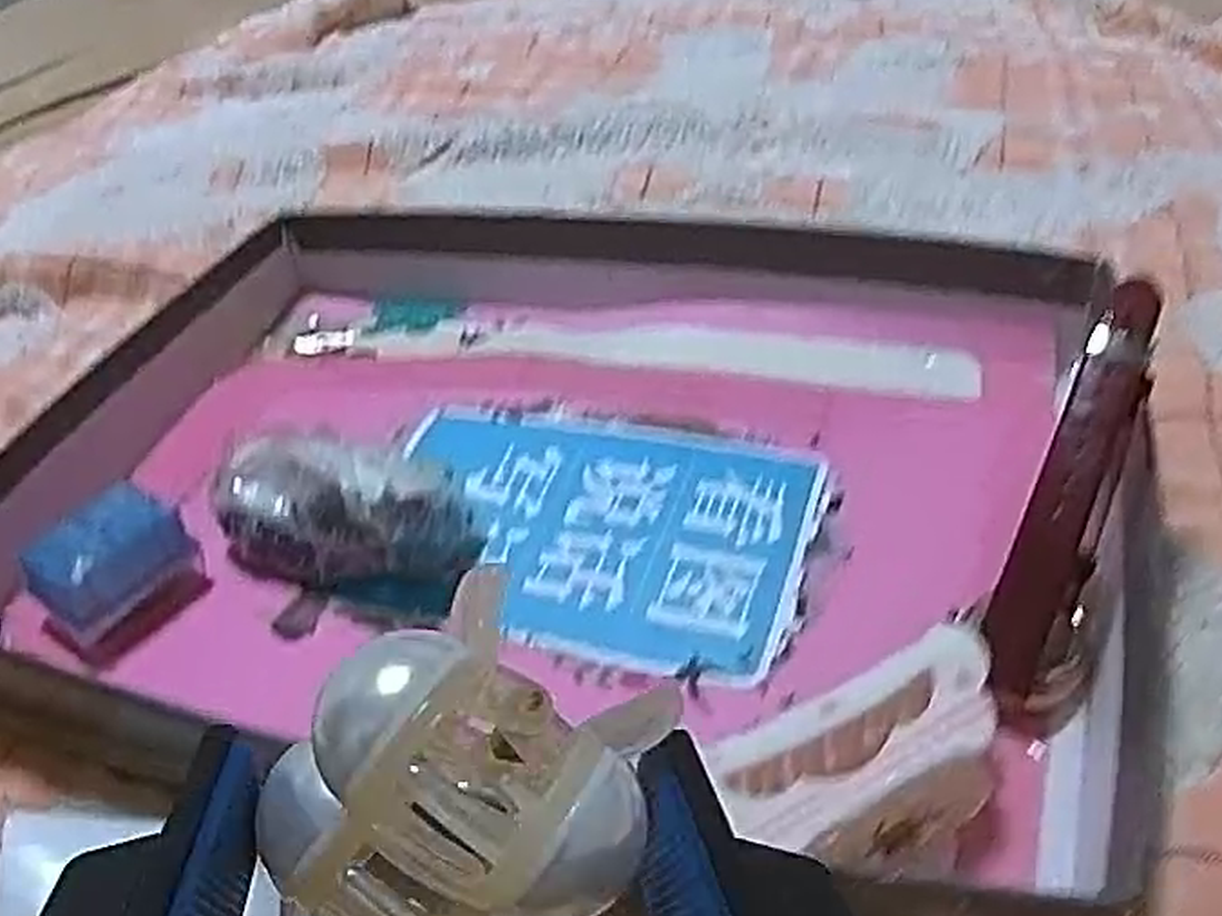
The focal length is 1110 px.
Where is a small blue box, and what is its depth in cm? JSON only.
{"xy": [105, 565], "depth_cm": 28.5}
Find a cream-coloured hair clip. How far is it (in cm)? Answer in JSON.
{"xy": [866, 746], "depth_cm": 19.2}
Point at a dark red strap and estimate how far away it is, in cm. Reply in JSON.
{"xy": [1083, 493], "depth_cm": 20.7}
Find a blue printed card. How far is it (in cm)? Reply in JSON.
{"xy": [621, 529], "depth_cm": 28.8}
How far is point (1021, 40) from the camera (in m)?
0.576
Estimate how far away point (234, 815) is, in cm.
10.9
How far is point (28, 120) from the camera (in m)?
0.835
